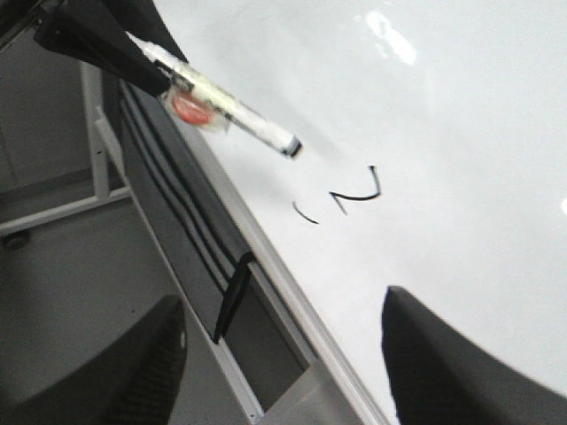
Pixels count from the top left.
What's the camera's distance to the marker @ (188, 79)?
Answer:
23.9 centimeters.
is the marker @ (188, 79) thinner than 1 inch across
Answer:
Yes.
